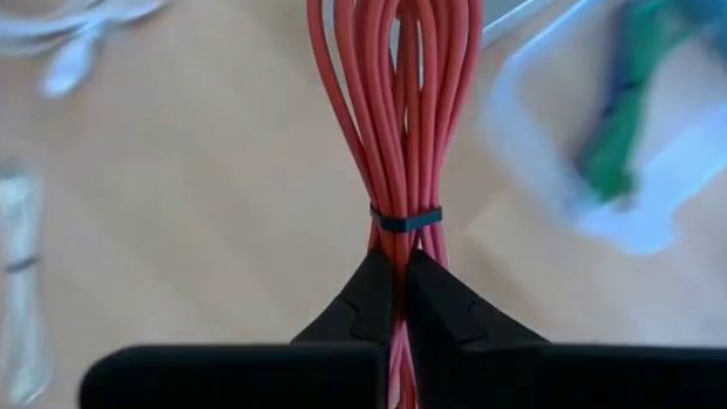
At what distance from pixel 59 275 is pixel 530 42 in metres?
0.404

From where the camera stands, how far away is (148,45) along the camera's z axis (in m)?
0.293

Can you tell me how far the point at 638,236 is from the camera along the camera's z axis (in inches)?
11.51

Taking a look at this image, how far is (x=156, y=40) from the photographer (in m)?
0.293

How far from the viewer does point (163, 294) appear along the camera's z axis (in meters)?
0.286

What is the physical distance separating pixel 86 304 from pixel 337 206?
0.667 ft

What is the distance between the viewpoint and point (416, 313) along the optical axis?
0.084 meters

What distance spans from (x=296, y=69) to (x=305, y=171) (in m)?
0.080

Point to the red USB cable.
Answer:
[400,109]

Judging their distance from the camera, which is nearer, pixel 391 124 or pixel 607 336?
pixel 391 124

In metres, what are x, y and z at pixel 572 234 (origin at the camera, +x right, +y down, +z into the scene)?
(0.161, 0.023, 0.292)

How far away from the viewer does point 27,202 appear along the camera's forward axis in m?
0.287

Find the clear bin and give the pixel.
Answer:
(629, 145)

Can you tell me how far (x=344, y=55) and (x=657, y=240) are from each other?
312mm

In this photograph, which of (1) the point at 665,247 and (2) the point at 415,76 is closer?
(2) the point at 415,76

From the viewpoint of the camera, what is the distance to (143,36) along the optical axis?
0.961ft

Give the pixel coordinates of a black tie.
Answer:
(406, 218)

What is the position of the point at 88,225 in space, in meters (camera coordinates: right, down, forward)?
(-0.209, 0.016, 0.287)

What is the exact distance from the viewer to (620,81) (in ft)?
0.964
